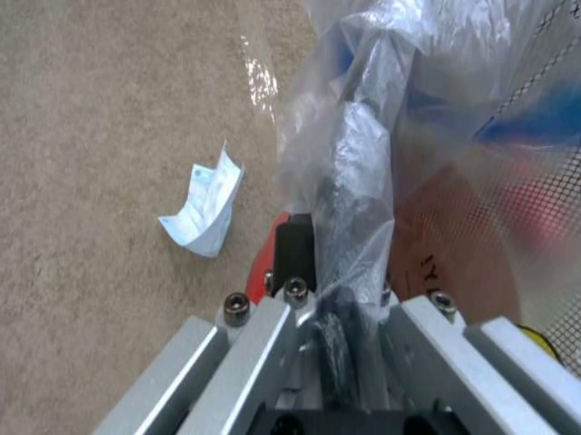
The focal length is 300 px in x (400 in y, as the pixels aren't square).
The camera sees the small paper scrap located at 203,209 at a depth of 37.3 cm.
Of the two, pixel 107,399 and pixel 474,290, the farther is pixel 107,399.
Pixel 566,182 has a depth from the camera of 17.4 cm.
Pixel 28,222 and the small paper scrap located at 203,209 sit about 22.1 cm from each other.
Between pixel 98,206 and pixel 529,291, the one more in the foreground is pixel 529,291.
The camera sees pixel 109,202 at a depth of 38.5 cm.
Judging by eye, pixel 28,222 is 36.9 cm from the camera.
